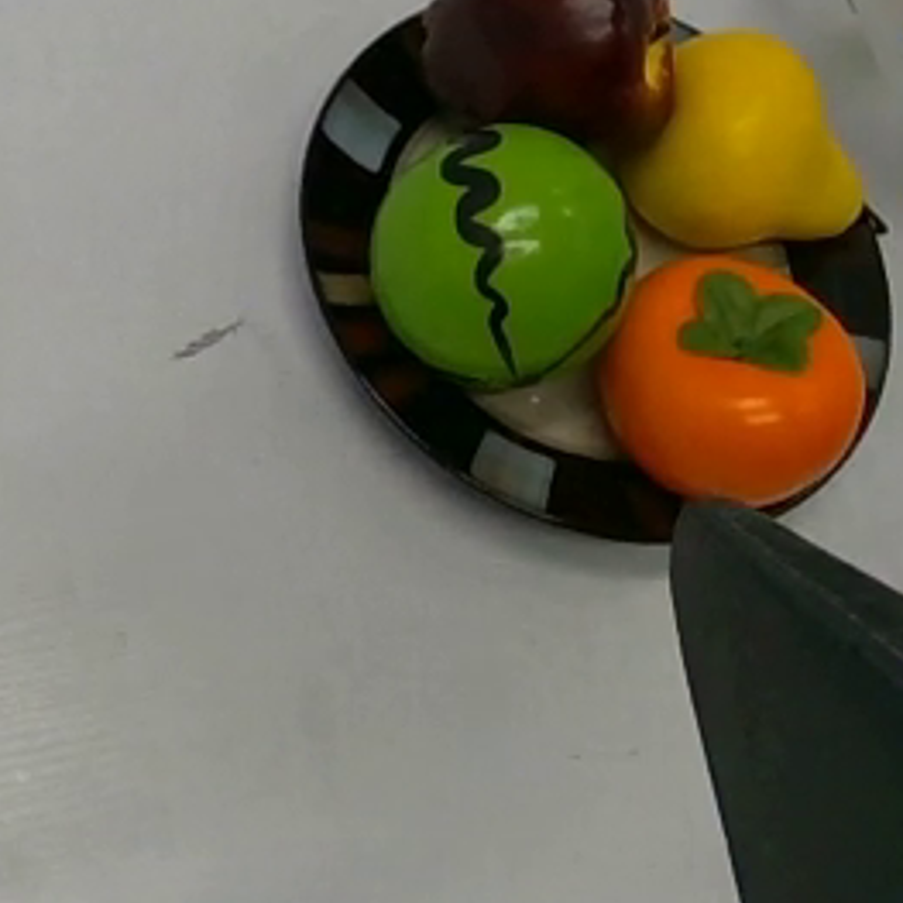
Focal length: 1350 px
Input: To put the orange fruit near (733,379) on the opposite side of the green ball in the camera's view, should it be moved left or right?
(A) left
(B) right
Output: A
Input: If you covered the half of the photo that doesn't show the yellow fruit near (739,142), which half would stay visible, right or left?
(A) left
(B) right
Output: B
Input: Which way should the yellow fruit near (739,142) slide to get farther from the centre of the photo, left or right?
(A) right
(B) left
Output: A
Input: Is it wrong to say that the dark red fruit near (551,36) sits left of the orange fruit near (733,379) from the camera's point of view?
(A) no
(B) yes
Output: A
